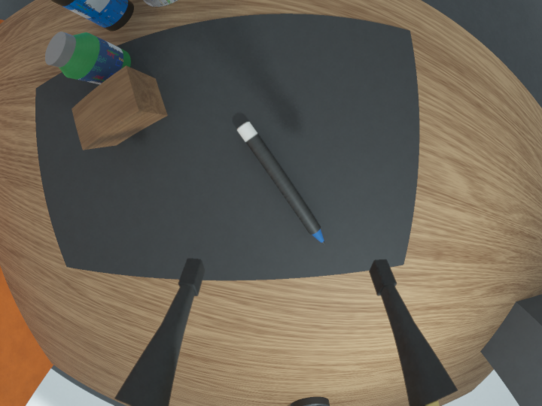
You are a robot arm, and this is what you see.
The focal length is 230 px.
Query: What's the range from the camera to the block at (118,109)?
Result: 14.6 cm
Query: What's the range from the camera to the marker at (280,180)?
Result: 20.8 cm
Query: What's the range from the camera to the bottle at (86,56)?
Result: 11.8 cm
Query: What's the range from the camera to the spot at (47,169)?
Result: 21.2 cm
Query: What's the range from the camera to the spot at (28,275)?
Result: 27.4 cm
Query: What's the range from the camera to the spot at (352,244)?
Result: 24.4 cm
